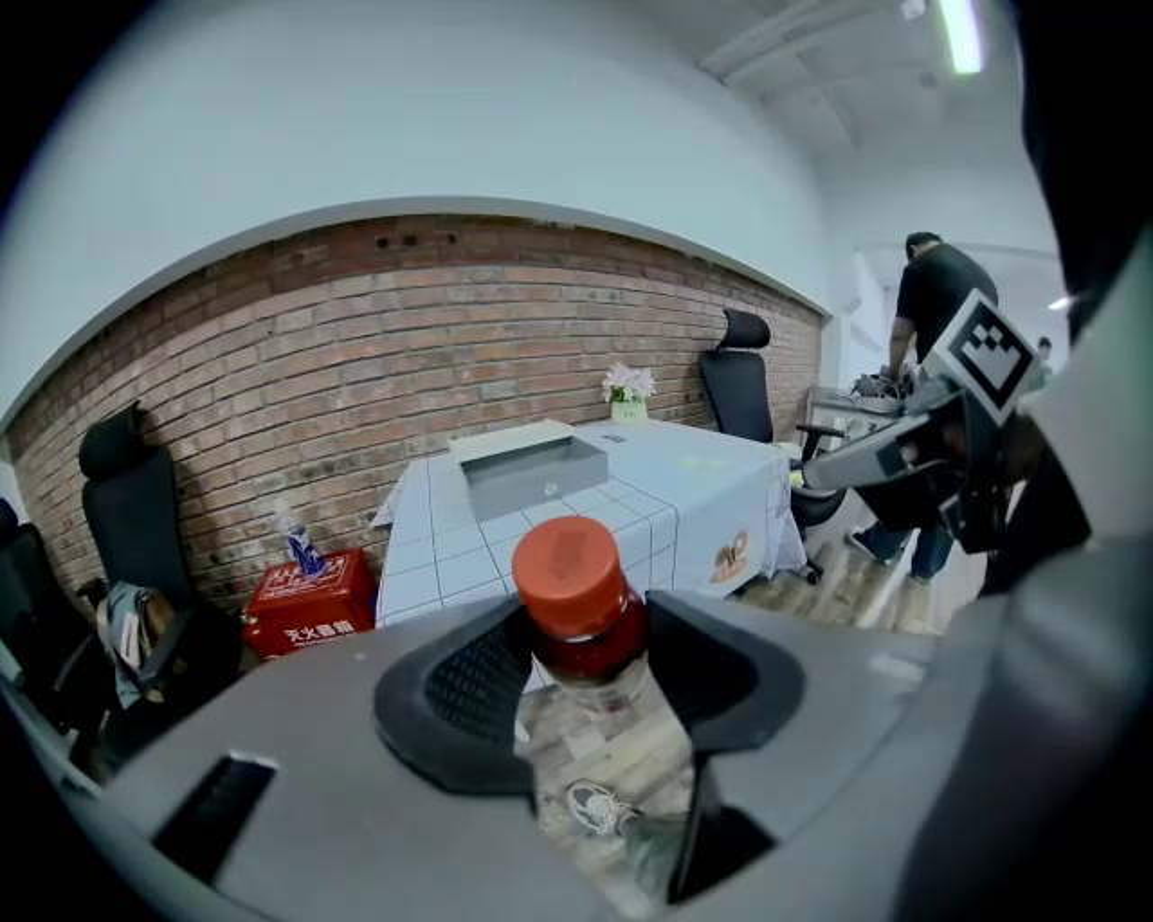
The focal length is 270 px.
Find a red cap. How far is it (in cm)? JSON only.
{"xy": [566, 564], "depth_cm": 6.7}
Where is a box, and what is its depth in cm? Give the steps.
Position in the image: (526, 465)
Edges: (468, 481), (590, 443)
Apparent size = sqrt((590 - 468)^2 + (481 - 443)^2) = 128 px
Actual size ≈ 24.7 cm
Depth = focal length * actual size / apparent size = 270 * 24.7 / 128 = 52.1 cm
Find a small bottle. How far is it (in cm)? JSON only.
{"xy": [590, 622], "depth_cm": 6.5}
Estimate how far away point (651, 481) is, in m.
0.47
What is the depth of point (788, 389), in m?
1.75
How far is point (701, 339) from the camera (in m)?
1.16
